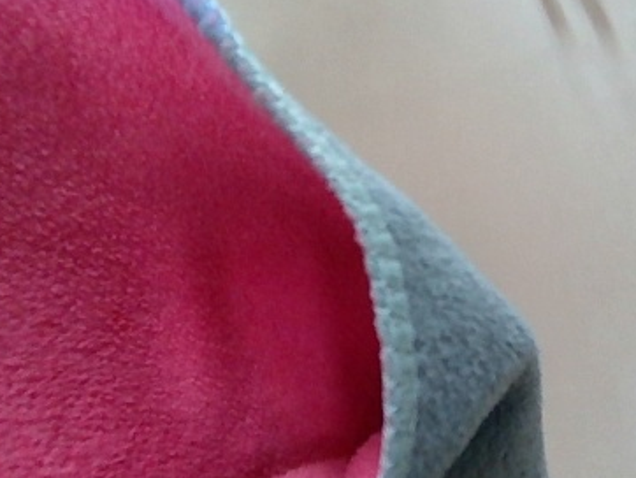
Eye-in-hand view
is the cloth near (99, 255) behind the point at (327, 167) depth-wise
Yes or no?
Yes.
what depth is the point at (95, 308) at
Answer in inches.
Maybe 5.4 in.
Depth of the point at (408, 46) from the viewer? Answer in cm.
73.1 cm from the camera.
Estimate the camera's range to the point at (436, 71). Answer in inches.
Roughly 27.0 in from the viewpoint.
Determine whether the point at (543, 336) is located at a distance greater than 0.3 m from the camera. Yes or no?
Yes.
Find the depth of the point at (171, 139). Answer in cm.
13.8 cm, roughly.
